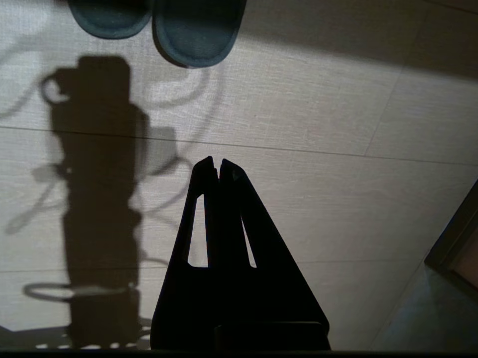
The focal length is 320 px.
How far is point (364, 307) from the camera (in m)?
0.645
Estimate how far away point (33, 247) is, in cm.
40.0
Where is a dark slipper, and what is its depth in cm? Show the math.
Position in the image: (197, 24)
Edges: (155, 33), (237, 33)
Size in pixels = 237 − 155 = 82 px
Actual size ≈ 7.8 cm
Distance from the camera = focal length × actual size / size in pixels = 320 × 7.8 / 82 = 30.4 cm
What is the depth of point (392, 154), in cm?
47.1
